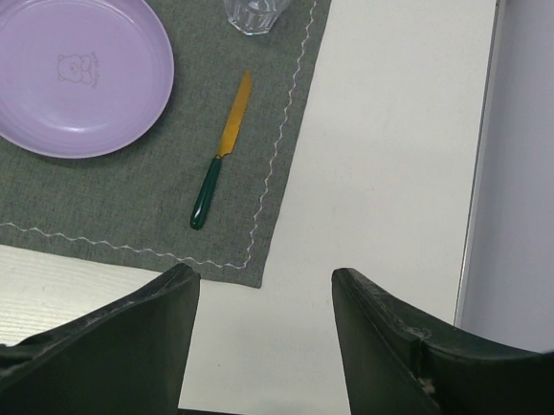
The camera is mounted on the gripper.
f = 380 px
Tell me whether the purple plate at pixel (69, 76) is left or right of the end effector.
Pretty sure it's left.
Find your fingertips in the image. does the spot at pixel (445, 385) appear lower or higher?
In the image, the spot at pixel (445, 385) appears lower than the fingertips.
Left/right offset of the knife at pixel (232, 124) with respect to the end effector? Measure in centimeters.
From here, 4.1 cm to the left.
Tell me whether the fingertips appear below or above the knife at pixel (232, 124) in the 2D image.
In the 2D image, the fingertips are below the knife at pixel (232, 124).
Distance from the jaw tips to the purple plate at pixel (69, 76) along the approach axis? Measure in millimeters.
Approximately 285 mm.
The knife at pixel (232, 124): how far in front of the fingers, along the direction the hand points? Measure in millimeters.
284 mm.
